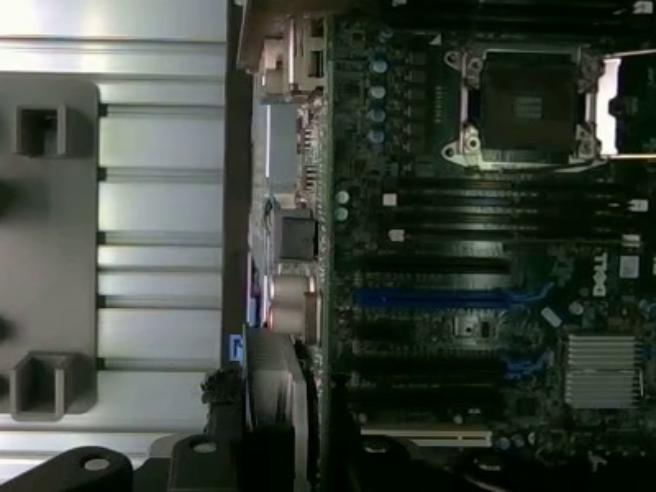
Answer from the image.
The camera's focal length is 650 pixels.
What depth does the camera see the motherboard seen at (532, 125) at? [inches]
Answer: 15.1 in from the camera.
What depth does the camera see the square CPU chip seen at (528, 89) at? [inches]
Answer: 15.1 in from the camera.
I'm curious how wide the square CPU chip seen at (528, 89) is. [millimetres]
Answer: That'd be about 56 mm.
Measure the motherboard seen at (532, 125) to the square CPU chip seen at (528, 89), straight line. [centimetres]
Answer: Estimated: 2.2 cm.
